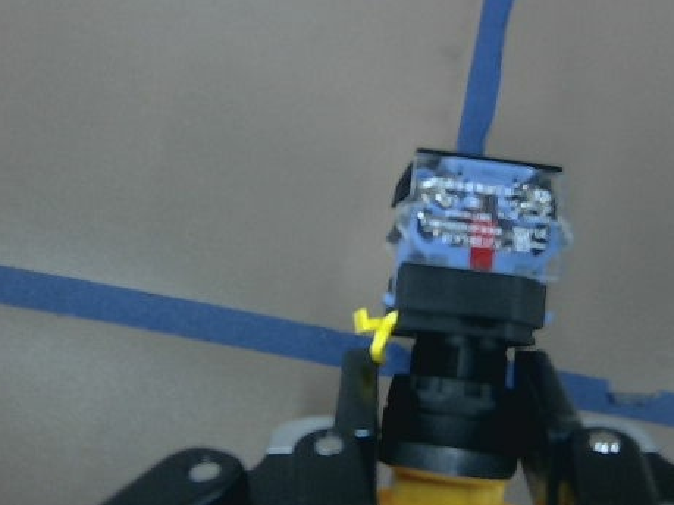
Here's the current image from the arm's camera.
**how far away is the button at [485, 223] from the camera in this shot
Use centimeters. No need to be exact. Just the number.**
14

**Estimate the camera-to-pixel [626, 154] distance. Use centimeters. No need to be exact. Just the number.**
21

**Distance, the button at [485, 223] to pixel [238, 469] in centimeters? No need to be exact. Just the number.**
7

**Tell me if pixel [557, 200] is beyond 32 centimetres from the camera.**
No

